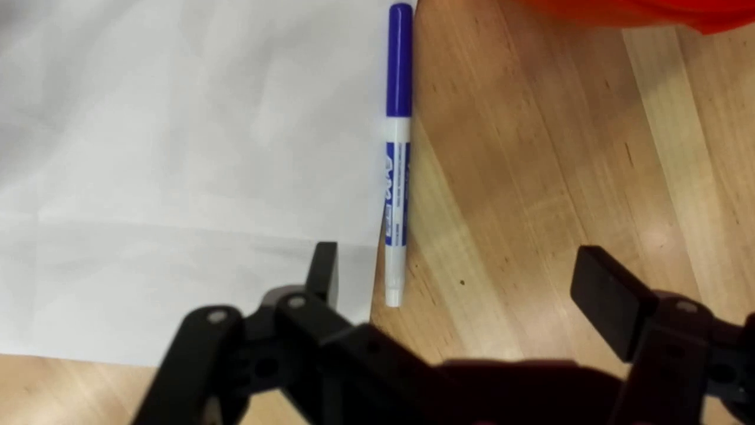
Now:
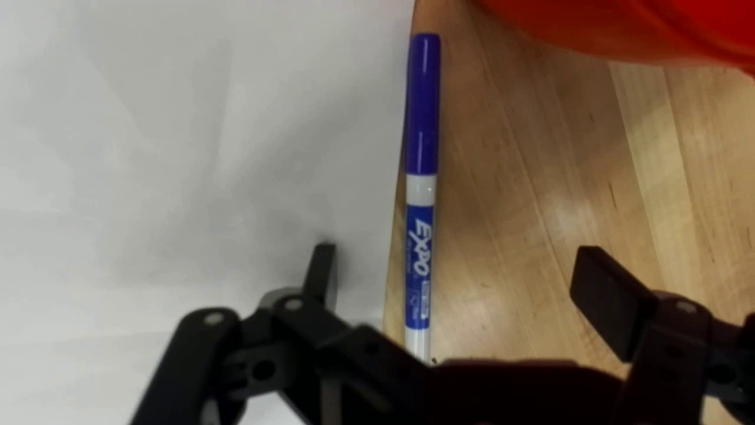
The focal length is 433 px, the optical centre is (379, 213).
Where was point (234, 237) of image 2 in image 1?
[310, 167]
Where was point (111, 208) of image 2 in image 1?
[230, 140]
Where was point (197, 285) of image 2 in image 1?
[283, 201]
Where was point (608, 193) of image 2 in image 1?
[624, 151]
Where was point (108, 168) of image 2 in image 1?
[230, 112]
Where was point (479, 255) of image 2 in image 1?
[502, 197]
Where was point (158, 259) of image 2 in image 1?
[258, 179]
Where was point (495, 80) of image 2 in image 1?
[518, 51]
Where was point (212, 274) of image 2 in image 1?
[293, 194]
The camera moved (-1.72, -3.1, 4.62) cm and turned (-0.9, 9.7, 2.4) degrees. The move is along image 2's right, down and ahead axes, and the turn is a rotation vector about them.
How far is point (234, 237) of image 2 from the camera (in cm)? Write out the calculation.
In image 1: (310, 167)
Lens distortion: small
Corrected for the turn = (310, 167) rotated by (0.9, -9.7, -2.4) degrees = (230, 163)
Shift in y = 163 − 237 = -74 px
Pixels from centre = 163 − 213 = -50 px
Depth = (focal length × move down − pixels from centre × move ahead) / shift = (433 × (-3.1) − (-50) × 4.62) / (-74) = (-1342.3 − (-231)) / (-74) = -1111.3 / (-74) = 15.0 cm
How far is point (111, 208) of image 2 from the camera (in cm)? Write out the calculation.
In image 1: (230, 140)
Lens distortion: small
Corrected for the turn = (230, 140) rotated by (0.9, -9.7, -2.4) degrees = (138, 135)
Shift in y = 135 − 208 = -73 px
Pixels from centre = 135 − 213 = -78 px
Depth = (focal length × move down − pixels from centre × move ahead) / shift = (433 × (-3.1) − (-78) × 4.62) / (-73) = (-1342.3 − (-360.36)) / (-73) = -981.94 / (-73) = 13.5 cm
